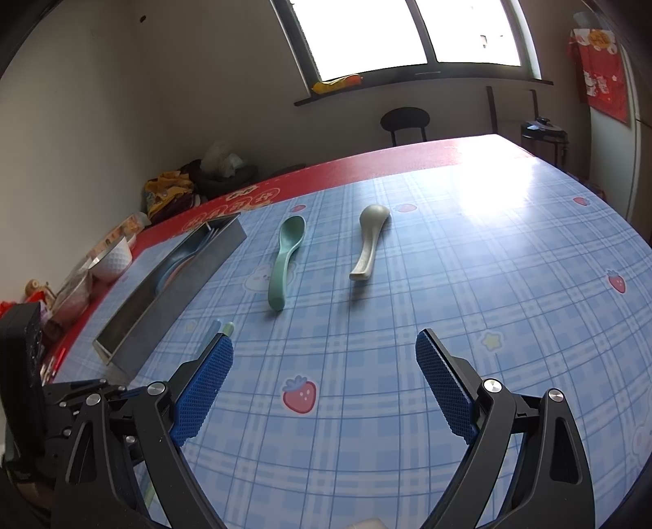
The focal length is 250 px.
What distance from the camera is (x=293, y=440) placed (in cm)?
13.1

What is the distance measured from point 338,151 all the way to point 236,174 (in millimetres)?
543

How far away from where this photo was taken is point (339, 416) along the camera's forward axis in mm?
137

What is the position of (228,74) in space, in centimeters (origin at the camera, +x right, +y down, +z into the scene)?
(-50.2, -106.4, 99.0)

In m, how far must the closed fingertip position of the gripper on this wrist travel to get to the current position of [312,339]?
0.066

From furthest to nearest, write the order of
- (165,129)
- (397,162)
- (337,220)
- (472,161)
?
(165,129), (397,162), (472,161), (337,220)

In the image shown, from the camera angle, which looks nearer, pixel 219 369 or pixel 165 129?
pixel 219 369

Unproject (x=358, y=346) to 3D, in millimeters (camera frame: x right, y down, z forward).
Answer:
(27, 54, 174)

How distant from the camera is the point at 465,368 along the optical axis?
7.6 cm

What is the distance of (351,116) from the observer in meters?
1.106

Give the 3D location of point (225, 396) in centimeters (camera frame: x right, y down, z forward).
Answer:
(-7.5, 9.9, 17.0)

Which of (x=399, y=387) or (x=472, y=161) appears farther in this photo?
(x=472, y=161)

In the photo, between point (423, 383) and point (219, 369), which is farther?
point (423, 383)

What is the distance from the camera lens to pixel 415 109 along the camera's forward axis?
956mm

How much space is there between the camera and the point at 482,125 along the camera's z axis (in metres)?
0.998

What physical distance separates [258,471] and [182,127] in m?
1.656

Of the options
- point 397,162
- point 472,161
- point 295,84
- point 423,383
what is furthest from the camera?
point 295,84

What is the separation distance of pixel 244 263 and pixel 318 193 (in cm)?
19.7

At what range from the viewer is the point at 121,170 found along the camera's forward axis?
852 millimetres

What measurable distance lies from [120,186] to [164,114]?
601 millimetres

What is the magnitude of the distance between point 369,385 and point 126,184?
130.6 cm

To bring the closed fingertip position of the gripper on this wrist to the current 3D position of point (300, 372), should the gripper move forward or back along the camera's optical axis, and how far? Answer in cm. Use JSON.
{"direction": "forward", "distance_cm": 4.2}

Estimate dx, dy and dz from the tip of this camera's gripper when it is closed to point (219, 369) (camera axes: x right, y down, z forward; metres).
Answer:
(-0.045, 0.006, -0.033)

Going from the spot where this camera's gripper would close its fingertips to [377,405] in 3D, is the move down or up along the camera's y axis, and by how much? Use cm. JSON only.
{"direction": "down", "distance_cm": 4.5}

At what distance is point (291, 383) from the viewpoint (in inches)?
6.54

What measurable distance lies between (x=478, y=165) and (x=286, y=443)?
1.544 feet

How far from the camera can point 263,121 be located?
115.6 centimetres
